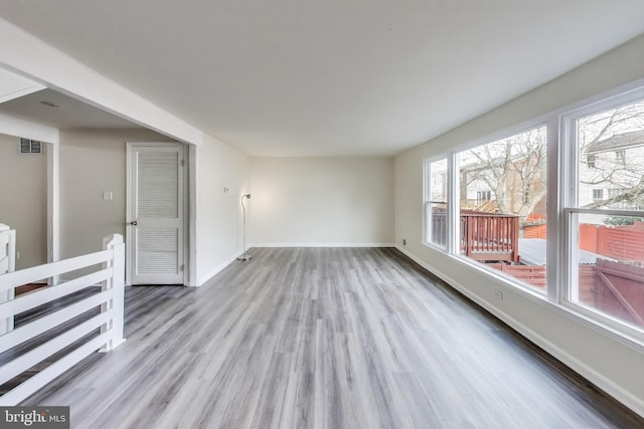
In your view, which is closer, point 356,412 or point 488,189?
point 356,412

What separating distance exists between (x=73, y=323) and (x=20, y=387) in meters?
1.29

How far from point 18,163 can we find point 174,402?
14.6 feet

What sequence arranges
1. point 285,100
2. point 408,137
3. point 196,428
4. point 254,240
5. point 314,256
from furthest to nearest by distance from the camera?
1. point 254,240
2. point 314,256
3. point 408,137
4. point 285,100
5. point 196,428

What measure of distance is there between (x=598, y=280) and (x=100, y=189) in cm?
578

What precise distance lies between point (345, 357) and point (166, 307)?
7.58 feet

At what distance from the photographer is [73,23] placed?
4.89 ft

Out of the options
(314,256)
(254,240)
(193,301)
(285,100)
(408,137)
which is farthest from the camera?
(254,240)

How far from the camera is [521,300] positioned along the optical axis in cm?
250

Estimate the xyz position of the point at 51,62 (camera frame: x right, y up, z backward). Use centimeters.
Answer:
(-187, 105, -175)

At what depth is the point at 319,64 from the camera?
1.94 metres

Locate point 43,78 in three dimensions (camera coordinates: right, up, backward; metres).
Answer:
(-1.89, 0.92, -1.72)

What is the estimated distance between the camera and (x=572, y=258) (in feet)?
6.96

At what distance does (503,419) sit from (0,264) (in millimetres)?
4028

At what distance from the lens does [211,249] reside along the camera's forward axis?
172 inches

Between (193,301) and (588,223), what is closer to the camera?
(588,223)

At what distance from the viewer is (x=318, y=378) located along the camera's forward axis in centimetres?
187

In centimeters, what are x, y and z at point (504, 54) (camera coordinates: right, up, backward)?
(129, 113, -180)

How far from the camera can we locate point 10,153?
3666 mm

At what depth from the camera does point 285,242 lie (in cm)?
686

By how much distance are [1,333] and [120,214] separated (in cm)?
185

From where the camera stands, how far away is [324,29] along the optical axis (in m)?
1.54

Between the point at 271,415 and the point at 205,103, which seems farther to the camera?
the point at 205,103
